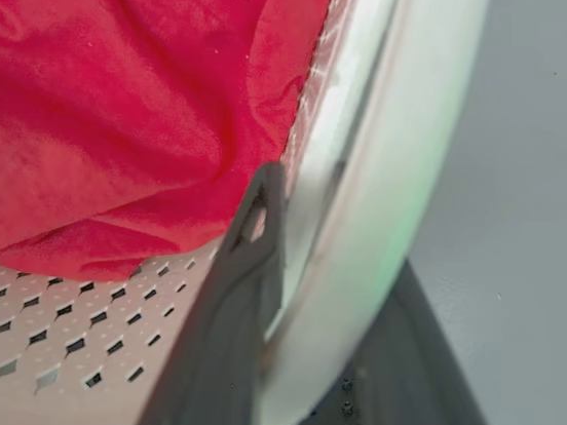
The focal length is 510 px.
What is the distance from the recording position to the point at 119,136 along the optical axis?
0.631 ft

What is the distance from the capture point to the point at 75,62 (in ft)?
0.593

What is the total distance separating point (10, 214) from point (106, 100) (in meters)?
0.053

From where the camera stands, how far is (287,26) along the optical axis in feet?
0.602

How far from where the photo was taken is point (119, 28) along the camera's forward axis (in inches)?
7.05

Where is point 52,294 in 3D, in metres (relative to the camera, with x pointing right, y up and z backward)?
(-0.095, -0.033, -0.218)

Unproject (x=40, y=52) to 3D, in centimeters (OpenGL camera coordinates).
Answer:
(-8.7, 5.7, -17.8)

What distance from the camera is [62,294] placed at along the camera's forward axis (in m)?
0.218

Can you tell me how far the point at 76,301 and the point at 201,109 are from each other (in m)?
0.096

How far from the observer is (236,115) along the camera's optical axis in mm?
200

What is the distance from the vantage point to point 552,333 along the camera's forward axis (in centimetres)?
30.9

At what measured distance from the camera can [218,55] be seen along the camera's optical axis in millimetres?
193

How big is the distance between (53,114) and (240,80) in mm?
72

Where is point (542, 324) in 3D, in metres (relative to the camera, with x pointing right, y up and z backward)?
(0.156, -0.067, -0.309)

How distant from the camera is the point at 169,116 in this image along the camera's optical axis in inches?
7.50
